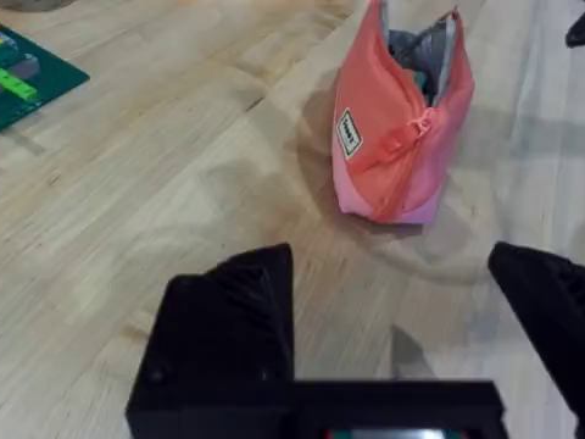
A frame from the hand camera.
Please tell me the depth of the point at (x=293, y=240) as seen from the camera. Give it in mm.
The camera sees the point at (x=293, y=240) at a depth of 312 millimeters.
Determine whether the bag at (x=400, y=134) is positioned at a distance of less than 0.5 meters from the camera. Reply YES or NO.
YES.
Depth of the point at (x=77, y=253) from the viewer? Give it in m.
The point at (x=77, y=253) is at a depth of 0.263 meters.
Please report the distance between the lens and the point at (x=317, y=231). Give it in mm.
The camera sees the point at (x=317, y=231) at a depth of 324 millimeters.
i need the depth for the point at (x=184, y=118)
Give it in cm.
Seen from the camera, the point at (x=184, y=118) lies at a depth of 35.6 centimeters.
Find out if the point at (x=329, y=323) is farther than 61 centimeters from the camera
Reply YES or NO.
NO.
